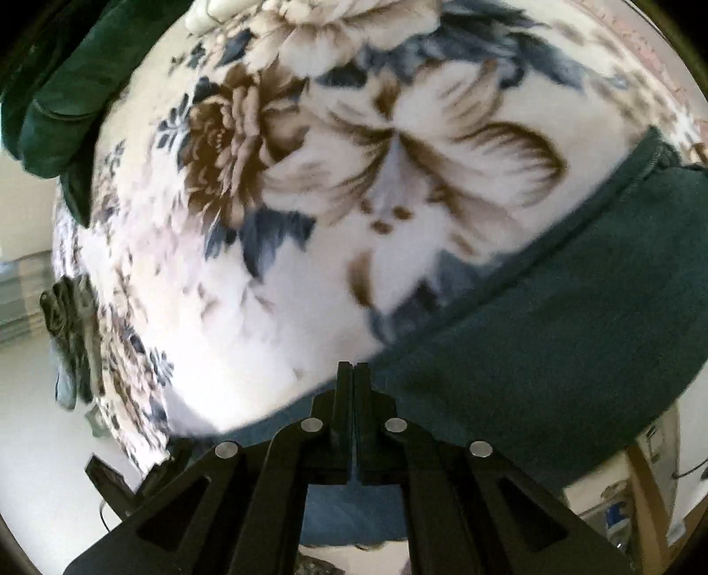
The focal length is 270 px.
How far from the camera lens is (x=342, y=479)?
63mm

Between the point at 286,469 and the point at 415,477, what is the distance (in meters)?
0.032

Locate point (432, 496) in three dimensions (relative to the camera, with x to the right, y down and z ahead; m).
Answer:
(0.018, 0.044, 0.047)

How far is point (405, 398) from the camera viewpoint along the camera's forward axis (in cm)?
13.4

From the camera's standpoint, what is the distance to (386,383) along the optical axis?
0.139m

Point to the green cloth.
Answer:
(67, 89)

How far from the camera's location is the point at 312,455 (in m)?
0.067

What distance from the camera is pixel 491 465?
0.054m

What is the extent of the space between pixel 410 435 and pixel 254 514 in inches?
1.89

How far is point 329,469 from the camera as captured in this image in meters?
0.063

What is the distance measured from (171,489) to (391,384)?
11.5 cm

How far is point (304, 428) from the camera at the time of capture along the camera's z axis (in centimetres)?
7.4

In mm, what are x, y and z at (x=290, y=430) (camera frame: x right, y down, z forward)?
(-19, 39, 73)

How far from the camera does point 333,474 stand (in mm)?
63

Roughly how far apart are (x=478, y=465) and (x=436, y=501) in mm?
18
